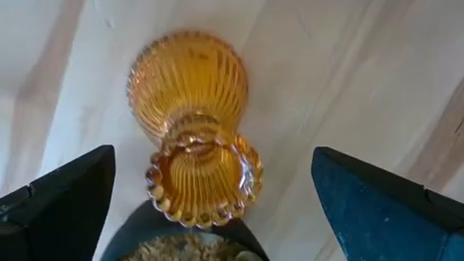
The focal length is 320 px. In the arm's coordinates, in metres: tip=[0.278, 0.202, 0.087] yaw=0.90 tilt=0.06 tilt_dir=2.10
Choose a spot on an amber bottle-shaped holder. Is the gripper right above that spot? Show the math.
Amber bottle-shaped holder: at (187, 85)
Where the gripper would land: (215, 168)
Gap right in the picture ~ -0.008 m
Gap up in the picture ~ 0.019 m
Picture right, in the arm's axes = (cos(yaw), sin(yaw)) = (cos(0.90), sin(0.90)) = (0.622, 0.783)
Picture up, in the arm's axes = (-sin(yaw), cos(yaw)) = (-0.783, 0.622)
Move = gap right * picture right + gap up * picture up = -0.008 * (0.622, 0.783) + 0.019 * (-0.783, 0.622) = (-0.020, 0.006) m
New position = tip + move = (0.278, 0.202) + (-0.020, 0.006) = (0.258, 0.208) m
Length of the move = sqrt((-0.020)**2 + 0.006**2) = 0.021 m
Lined up (within 0.02 m)? 0.021 >= 0.02, so no
